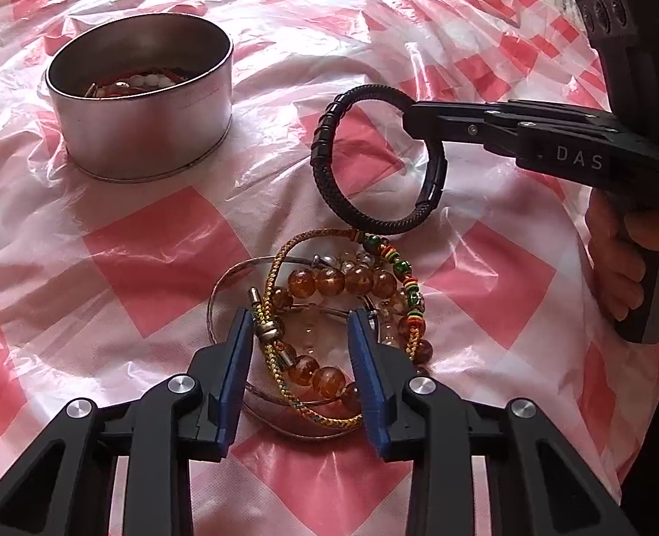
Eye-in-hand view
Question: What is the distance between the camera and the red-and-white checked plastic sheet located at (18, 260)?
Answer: approximately 10.4 cm

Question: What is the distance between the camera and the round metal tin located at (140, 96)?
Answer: approximately 10.7 cm

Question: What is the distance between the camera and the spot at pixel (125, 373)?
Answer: approximately 11.0 cm

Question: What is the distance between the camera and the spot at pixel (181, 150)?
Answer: approximately 14.5 cm

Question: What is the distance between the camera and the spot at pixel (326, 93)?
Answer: approximately 19.7 cm

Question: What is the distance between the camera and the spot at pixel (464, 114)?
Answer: approximately 15.2 cm

